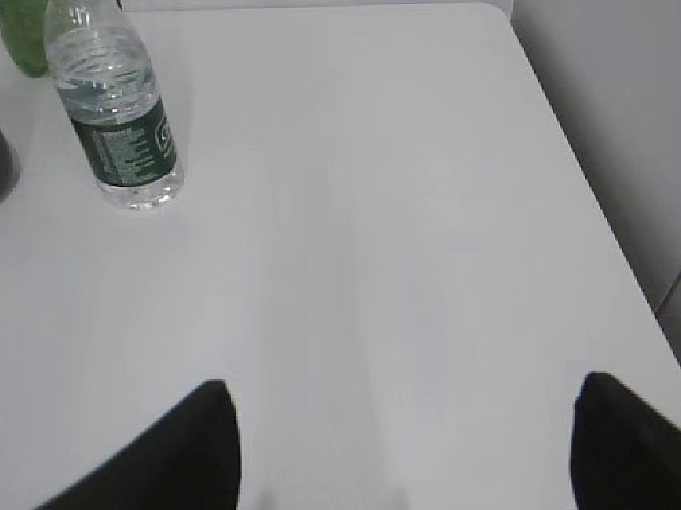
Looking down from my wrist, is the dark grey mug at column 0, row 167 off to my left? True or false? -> true
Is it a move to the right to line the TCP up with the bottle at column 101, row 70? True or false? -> false
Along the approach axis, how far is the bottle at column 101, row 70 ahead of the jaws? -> Close to 0.315 m.
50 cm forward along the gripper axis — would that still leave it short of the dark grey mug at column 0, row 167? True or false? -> false
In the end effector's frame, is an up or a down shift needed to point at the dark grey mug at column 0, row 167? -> It's down.
